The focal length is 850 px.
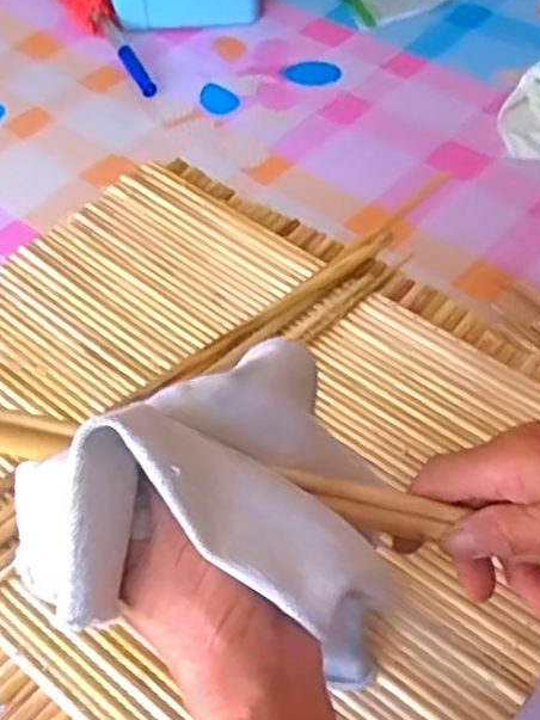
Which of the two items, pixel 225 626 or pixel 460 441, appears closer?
pixel 225 626

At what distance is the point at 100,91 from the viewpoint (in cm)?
130.0

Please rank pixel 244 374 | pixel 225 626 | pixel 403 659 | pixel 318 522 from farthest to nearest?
pixel 403 659, pixel 244 374, pixel 318 522, pixel 225 626

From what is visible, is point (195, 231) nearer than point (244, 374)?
No

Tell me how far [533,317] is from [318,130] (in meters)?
0.441

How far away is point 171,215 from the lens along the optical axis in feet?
2.379

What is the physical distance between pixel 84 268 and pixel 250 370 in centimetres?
37.0

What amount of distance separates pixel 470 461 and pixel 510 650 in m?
0.206

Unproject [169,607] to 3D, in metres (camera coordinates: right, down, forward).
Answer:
(-0.036, 0.088, 0.300)

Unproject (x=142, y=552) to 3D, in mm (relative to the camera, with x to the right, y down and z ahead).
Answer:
(-48, 73, 322)

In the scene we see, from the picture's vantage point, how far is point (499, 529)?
0.341 metres

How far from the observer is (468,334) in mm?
652

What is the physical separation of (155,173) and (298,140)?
0.517 meters

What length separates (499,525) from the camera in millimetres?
341

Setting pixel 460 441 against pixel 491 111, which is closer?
pixel 460 441

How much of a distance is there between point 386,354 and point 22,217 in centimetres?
66.8

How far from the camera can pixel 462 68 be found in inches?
49.66

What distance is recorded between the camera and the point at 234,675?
0.285 m

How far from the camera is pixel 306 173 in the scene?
1.205 metres

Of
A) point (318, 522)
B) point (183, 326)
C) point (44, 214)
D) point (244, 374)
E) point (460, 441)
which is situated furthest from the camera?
point (44, 214)

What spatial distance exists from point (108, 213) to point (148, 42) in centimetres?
72.7

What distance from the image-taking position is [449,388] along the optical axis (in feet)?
2.017

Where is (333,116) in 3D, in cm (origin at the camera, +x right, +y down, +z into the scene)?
(9.2, -35.0, 123.3)
